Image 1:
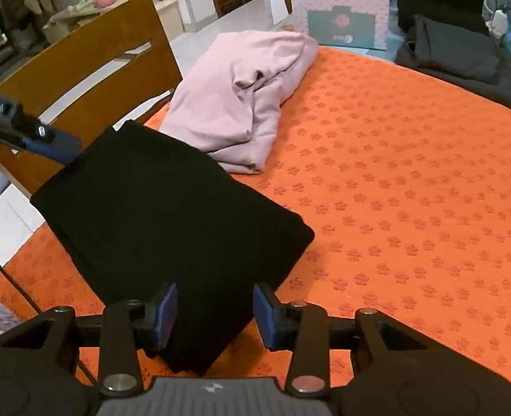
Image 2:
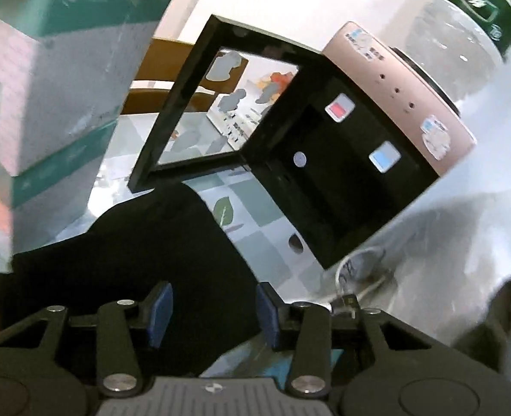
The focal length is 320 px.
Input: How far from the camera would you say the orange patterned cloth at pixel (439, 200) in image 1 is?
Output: About 28.6 cm
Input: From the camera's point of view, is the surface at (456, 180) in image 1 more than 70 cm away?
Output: No
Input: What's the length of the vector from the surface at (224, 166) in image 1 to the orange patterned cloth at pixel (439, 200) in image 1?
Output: About 22.4 cm
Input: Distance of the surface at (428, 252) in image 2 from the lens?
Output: About 49.9 cm
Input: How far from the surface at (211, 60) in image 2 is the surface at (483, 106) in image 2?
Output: About 50.0 cm
